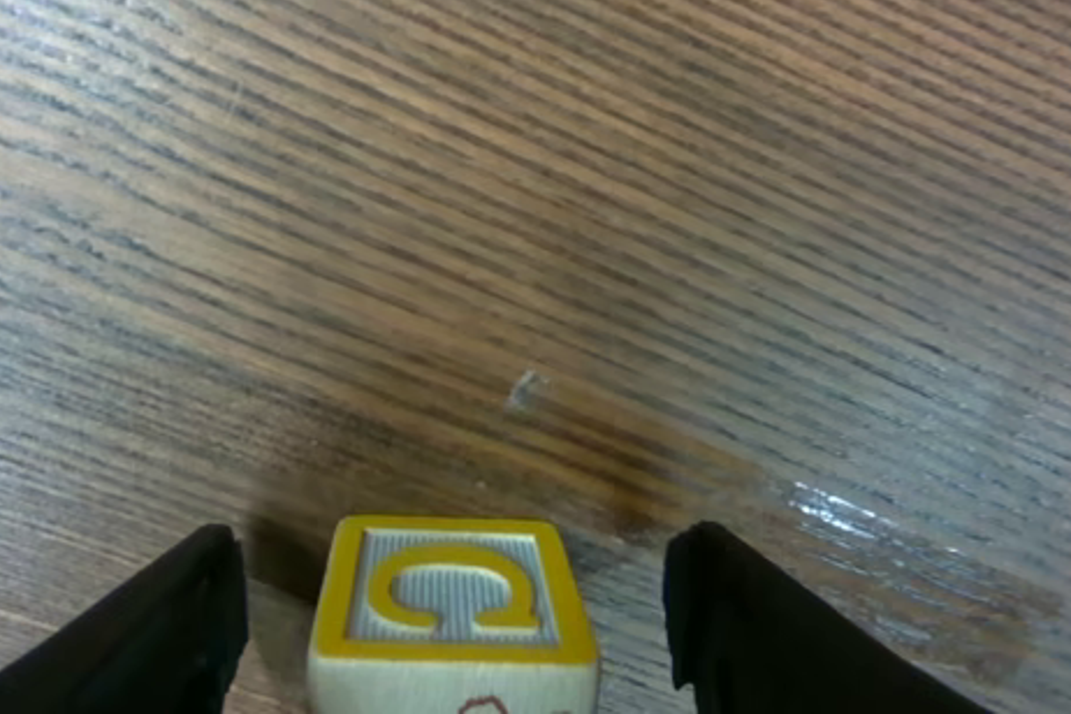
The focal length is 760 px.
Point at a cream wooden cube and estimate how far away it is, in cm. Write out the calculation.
Position in the image: (453, 634)
Edges: (318, 615), (585, 615)
Size in pixels = 585 − 318 = 267 px
Physical size ≈ 2.9 cm
Depth = focal length × physical size ÷ size in pixels = 760 × 2.9 ÷ 267 = 8.3 cm
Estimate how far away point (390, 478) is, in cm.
10.1
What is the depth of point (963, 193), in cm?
9.8
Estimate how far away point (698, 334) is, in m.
0.10
